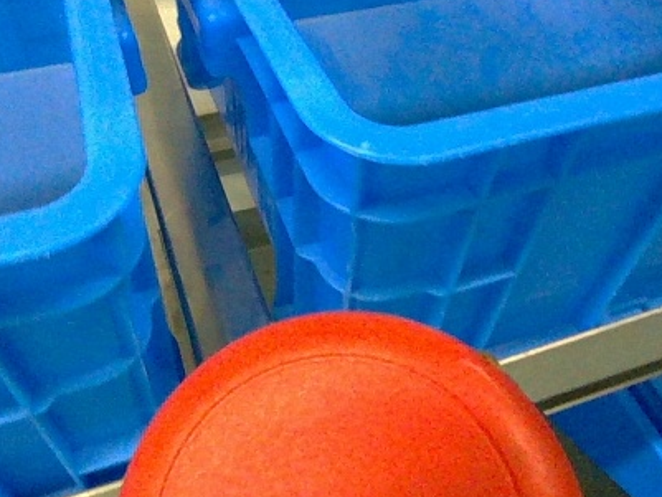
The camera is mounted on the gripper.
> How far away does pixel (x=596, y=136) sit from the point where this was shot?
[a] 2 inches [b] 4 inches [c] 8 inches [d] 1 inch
c
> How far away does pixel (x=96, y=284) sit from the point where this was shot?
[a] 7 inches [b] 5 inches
a
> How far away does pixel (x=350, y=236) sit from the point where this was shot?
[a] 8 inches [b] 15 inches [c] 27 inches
a
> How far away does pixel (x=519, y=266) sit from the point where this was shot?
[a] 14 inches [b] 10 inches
b
